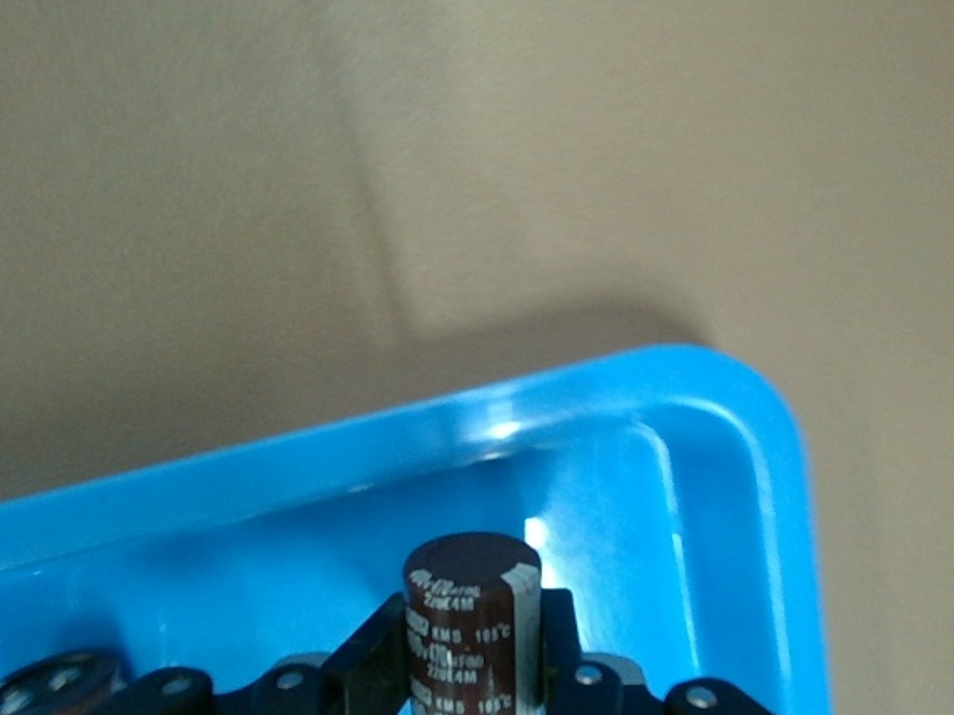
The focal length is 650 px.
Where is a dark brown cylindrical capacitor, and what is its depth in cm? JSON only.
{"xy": [466, 670], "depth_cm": 12.5}
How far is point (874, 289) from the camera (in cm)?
18.7
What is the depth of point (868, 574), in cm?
20.7
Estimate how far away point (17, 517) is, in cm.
12.6
